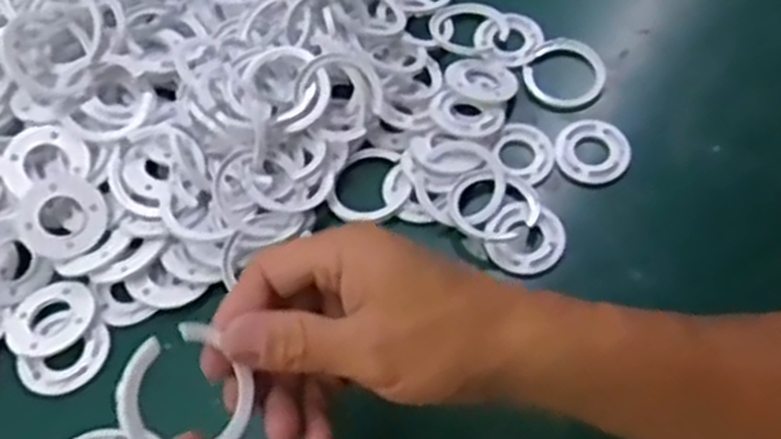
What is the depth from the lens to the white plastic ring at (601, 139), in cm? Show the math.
Opposite edges: (554, 151), (631, 151)
Real span parallel to the image plane ~ 4.6 cm
Span in the image = 631 - 554 = 77 px
Focal length ~ 870 px
Depth = focal length * real span / span in the image = 870 * 4.6 / 77 = 52.0 cm
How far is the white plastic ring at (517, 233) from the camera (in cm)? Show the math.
Opposite edges: (483, 242), (566, 242)
Real span parallel to the image plane ~ 4.5 cm
Span in the image = 566 - 483 = 83 px
Depth = focal length * real span / span in the image = 870 * 4.5 / 83 = 47.2 cm
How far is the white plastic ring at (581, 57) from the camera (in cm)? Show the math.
Opposite edges: (521, 74), (607, 74)
Real span parallel to the image plane ~ 5.4 cm
Span in the image = 607 - 521 = 86 px
Depth = focal length * real span / span in the image = 870 * 5.4 / 86 = 54.6 cm
